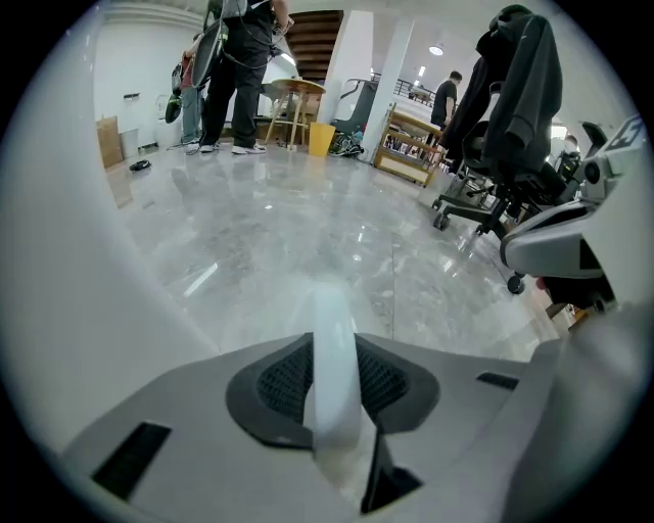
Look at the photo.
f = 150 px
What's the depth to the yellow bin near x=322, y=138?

about 44.1 inches

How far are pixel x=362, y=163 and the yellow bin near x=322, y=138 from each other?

about 24.0 inches

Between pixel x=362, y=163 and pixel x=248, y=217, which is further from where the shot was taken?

pixel x=362, y=163

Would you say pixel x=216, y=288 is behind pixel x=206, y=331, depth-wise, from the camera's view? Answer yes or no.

yes

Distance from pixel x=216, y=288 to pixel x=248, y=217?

about 7.2 inches

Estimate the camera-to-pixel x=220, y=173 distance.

about 18.9 inches

